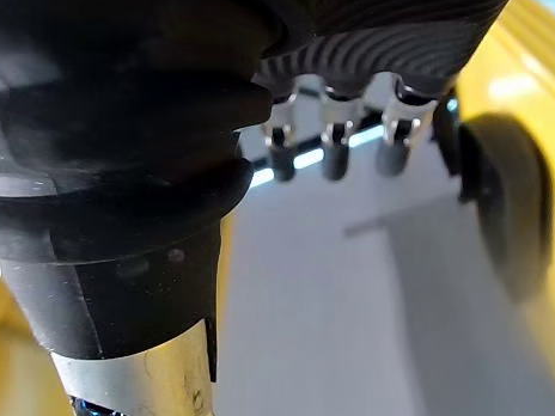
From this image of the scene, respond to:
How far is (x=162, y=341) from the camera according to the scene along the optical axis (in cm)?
6.6

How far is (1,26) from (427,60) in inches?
3.53

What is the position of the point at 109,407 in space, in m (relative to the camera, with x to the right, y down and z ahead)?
(-0.031, 0.036, 0.066)

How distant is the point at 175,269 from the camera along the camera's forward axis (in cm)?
6.1

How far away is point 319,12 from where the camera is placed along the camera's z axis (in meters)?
0.071

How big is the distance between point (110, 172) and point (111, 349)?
31 millimetres

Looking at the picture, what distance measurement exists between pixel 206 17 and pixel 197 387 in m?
0.065

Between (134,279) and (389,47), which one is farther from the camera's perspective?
(389,47)

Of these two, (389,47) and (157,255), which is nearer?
(157,255)

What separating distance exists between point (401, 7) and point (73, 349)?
9.0 centimetres

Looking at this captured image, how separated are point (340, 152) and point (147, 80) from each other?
140 millimetres

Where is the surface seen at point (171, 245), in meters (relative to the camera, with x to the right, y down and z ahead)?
(-0.017, 0.006, 0.059)

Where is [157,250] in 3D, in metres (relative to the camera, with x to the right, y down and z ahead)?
(-0.019, 0.007, 0.057)

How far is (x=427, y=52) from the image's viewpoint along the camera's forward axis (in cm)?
9.1

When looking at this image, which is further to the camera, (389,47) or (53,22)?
(389,47)

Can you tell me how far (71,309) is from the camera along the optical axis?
2.27 inches

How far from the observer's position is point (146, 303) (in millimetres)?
60

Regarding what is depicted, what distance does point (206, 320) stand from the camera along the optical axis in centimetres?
7.2

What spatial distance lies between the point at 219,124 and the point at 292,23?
0.023 m

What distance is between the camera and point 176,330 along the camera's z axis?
0.066 m

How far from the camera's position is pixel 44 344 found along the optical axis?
0.064 metres
